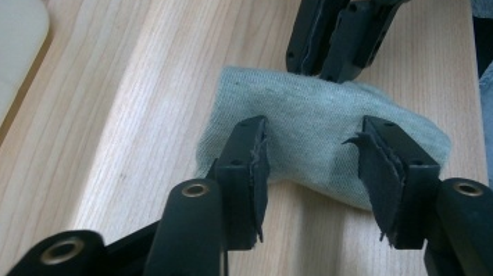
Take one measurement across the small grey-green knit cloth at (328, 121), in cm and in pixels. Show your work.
Physical span ≈ 3.8 cm
Opposite edges: (315, 191), (336, 84)
Span in pixels = √((336 - 315)² + (191 - 84)²) = 109 px
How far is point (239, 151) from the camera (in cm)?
7.6
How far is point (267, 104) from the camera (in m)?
0.094
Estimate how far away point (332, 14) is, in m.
0.118
